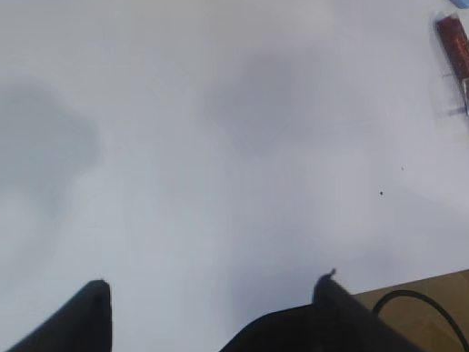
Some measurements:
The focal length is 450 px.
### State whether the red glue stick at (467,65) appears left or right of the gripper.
right

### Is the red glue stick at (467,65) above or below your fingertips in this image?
above

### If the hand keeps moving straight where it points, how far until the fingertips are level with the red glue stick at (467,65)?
0.232m

